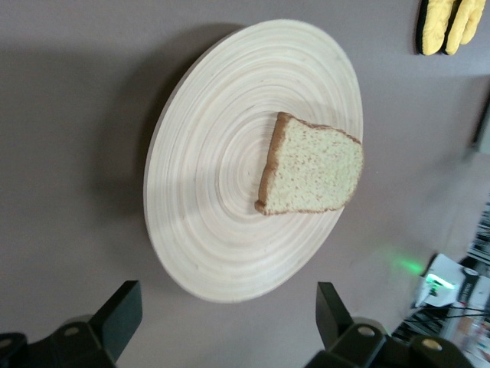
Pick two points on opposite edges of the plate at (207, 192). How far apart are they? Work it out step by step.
True size ≈ 28.7 cm
Edges: (211, 300), (290, 20)
Size in the image = √((290 − 211)² + (300 − 20)²) = 291 px
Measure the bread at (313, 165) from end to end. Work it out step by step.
True size ≈ 10.8 cm
Edges: (302, 212), (324, 125)
Size in the image = √((324 − 302)² + (212 − 125)²) = 90 px
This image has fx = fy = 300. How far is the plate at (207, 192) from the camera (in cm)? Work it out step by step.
Depth = focal length × true size ÷ size in the image = 300 × 28.7 ÷ 291 = 29.6 cm
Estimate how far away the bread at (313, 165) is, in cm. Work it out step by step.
Depth = focal length × true size ÷ size in the image = 300 × 10.8 ÷ 90 = 36.0 cm
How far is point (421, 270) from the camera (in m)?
1.042
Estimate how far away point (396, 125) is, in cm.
56.0
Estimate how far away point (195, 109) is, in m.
0.244
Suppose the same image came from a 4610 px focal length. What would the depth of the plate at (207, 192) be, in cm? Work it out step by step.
Depth = focal length × true size ÷ size in the image = 4610 × 28.7 ÷ 291 = 454.7 cm
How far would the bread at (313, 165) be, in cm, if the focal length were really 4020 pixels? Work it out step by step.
Depth = focal length × true size ÷ size in the image = 4020 × 10.8 ÷ 90 = 482.4 cm
